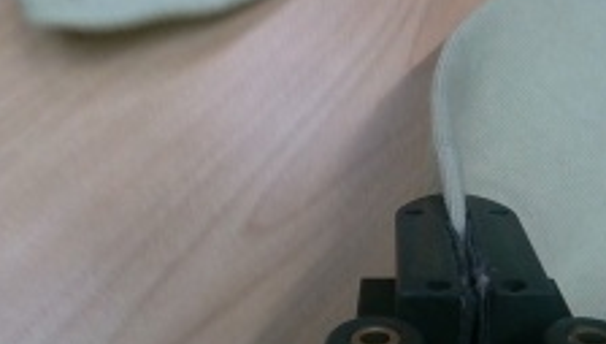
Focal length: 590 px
### distance camera the spot at pixel (128, 188)
I need it in centimeters.
13.3 centimeters

### distance camera the spot at pixel (564, 120)
I need it in centimeters.
12.3 centimeters

### distance camera the spot at pixel (328, 28)
I need it in centimeters.
15.6 centimeters

